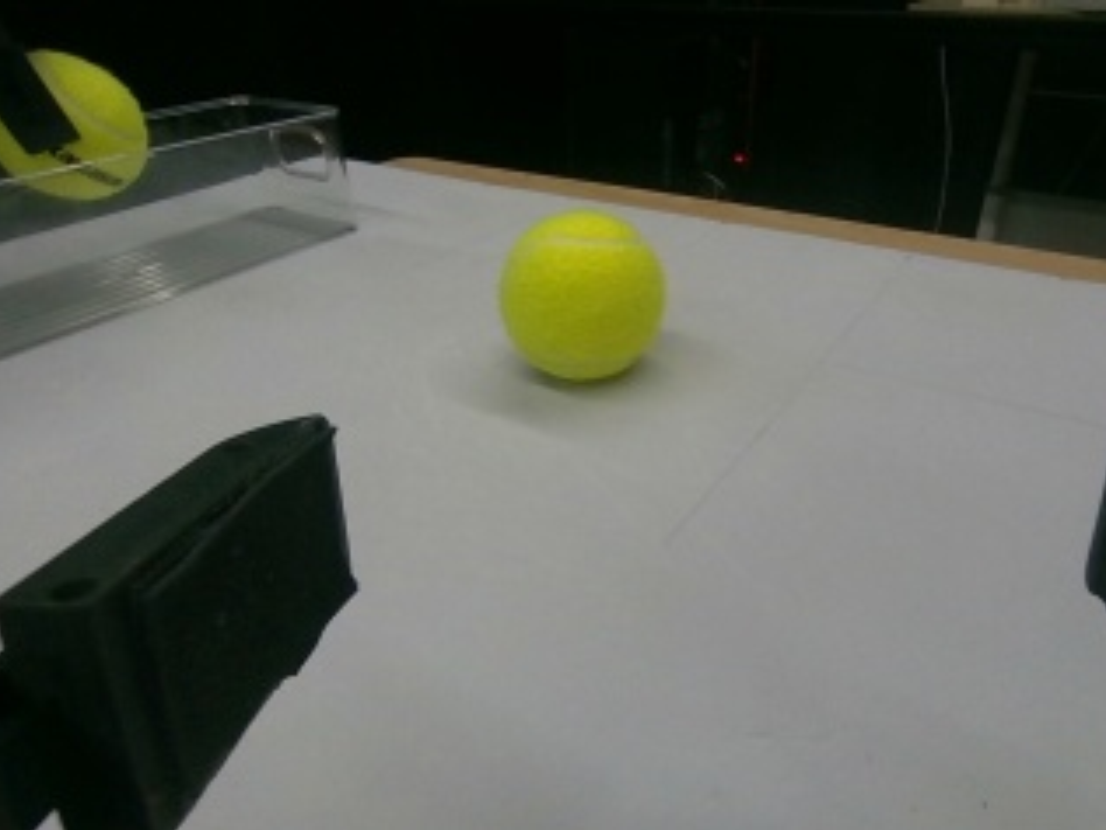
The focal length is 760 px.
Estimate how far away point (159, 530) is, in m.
0.063
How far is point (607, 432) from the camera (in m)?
0.283
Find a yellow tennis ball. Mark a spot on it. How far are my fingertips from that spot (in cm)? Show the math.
Where the fingertips would meet: pixel (713, 464), depth ≈ 11.2 cm
Yellow tennis ball: pixel (586, 274), depth ≈ 27.6 cm
Forward = object depth - fingertip depth = 27.6 - 11.2 = 16.4 cm
Right of the fingertips ≈ -3.3 cm
Down from the fingertips ≈ -5.9 cm
Distance = sqrt(forward^2 + right^2 + down^2) = sqrt(16.4^2 + (-3.3)^2 + (-5.9)^2) = 17.7 cm
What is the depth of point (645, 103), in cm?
146.8
